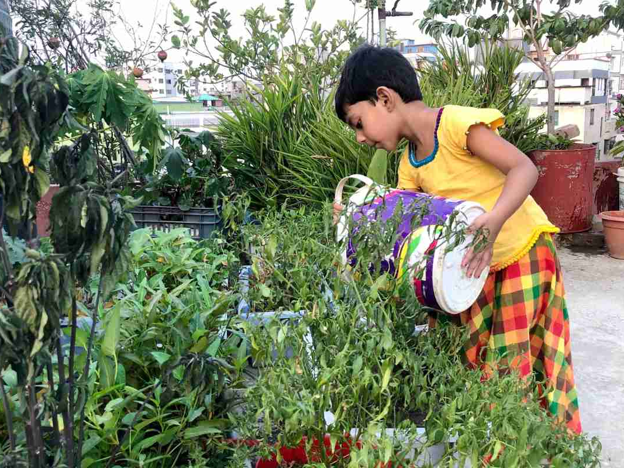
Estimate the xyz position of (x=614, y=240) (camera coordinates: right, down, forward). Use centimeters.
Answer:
(220, 4, 468)

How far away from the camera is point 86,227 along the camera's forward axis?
2.98 feet

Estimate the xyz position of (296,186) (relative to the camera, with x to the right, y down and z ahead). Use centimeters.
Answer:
(-8, -26, 353)

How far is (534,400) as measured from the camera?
1.41 metres

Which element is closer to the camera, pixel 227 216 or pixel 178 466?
pixel 178 466

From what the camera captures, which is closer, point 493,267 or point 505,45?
point 493,267

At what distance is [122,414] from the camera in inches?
57.3

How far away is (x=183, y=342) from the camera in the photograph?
1662mm

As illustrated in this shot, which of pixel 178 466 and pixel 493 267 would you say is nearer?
pixel 178 466

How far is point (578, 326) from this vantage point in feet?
11.0

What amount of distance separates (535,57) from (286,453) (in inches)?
202

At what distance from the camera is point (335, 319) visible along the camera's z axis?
1311 millimetres

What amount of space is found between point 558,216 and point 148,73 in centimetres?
447

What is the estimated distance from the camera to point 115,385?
148 cm

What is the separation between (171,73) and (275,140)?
11.5 feet

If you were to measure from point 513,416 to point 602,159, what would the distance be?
27.5ft

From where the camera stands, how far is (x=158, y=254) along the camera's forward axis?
2456 millimetres

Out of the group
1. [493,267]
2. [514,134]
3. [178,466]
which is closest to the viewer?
[178,466]

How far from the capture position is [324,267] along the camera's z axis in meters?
1.51

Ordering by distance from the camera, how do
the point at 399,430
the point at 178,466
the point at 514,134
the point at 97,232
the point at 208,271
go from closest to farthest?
the point at 97,232 → the point at 399,430 → the point at 178,466 → the point at 208,271 → the point at 514,134

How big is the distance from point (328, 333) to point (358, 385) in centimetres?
17

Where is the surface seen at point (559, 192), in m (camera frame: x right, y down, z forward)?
(1.89, -0.32, 4.93)

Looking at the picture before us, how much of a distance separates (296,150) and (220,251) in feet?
3.36
